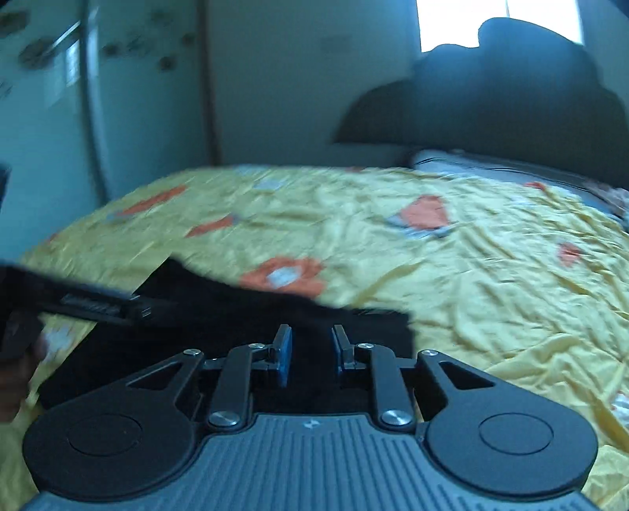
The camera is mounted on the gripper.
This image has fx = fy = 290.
**How far apart, point to point, are the spot at (494,364) and the bedspread at pixel (472,275)?**
13.2 centimeters

**How far apart, point to point, are the spot at (133,184) and the pale wall at pixel (138,98)?**
39.7 centimeters

**How far apart, point to point, are the spot at (74,147) and the spot at (542,204)?**
146.6 centimeters

**How far apart, point to point, are the spot at (339,100) and the spot at (220,241)?**
120.8 centimeters

**the camera and the bedspread at pixel (472,275) more than 60 centimeters apart? True or false?**
False

**What's the distance to the pale wall at pixel (138,98) from the camera position?**
98.9 centimeters

**Let me know the depth of the spot at (301,135).**
144.4 centimeters

